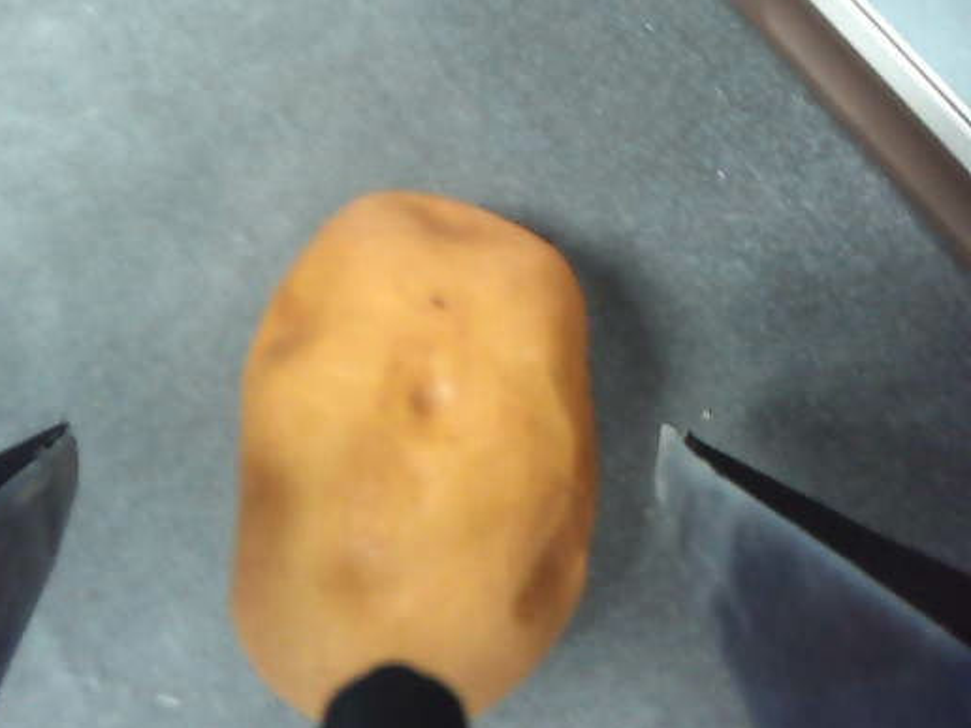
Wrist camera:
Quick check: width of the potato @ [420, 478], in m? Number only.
0.058
